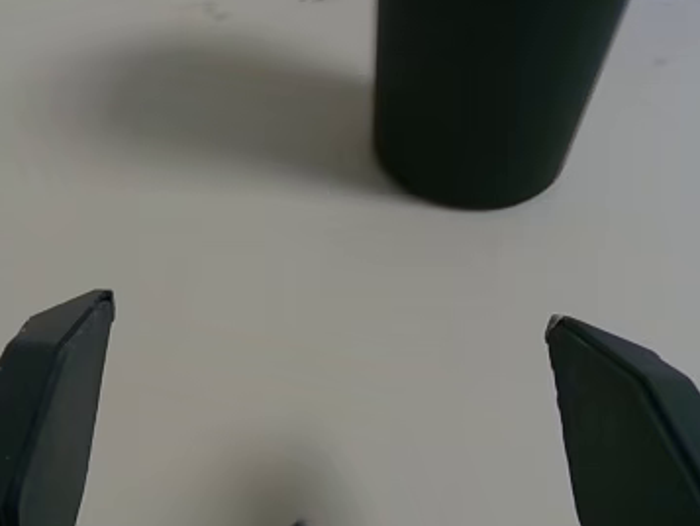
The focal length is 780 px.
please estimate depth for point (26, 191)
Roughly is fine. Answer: Looks like 243 mm.
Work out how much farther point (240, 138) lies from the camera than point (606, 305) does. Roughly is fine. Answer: Point (240, 138) sits 49 mm further back.
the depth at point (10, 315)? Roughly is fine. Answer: I'd estimate 206 mm.
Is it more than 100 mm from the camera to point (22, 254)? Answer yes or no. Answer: Yes.
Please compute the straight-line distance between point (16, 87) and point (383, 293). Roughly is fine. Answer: Estimated: 170 mm.
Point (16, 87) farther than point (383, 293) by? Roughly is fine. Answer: About 69 mm further away.
